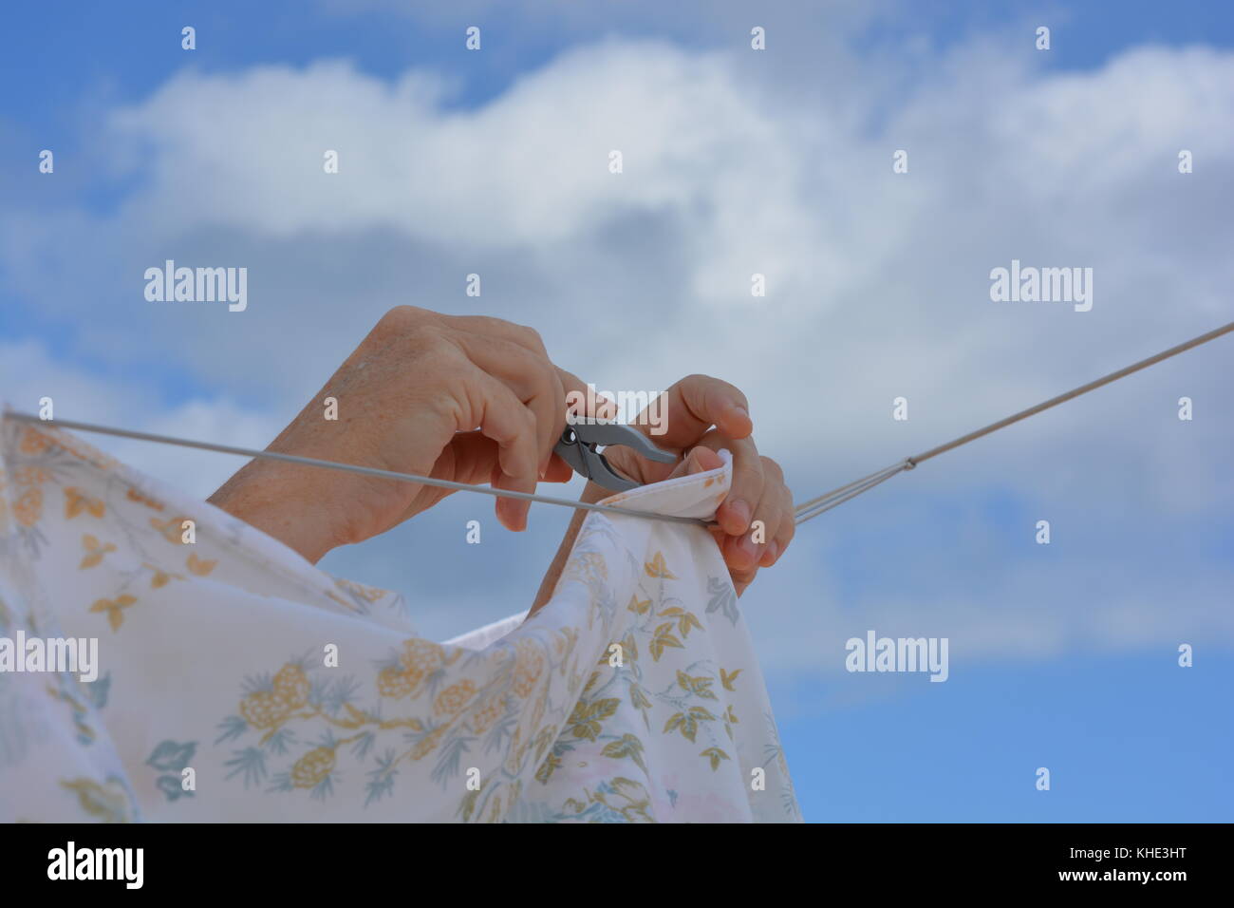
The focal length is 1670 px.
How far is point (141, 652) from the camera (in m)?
0.60
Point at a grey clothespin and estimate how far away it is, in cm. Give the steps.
Location: (596, 461)
Opposite edges: (555, 444), (674, 460)
Size in the image = √((674 − 555)² + (460 − 444)²) = 120 px
Actual size ≈ 6.3 cm
Distance from the camera = focal length × actual size ÷ size in the image = 1670 × 6.3 ÷ 120 = 87.7 cm
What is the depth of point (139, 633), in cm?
60.0
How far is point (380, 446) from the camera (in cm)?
81.6
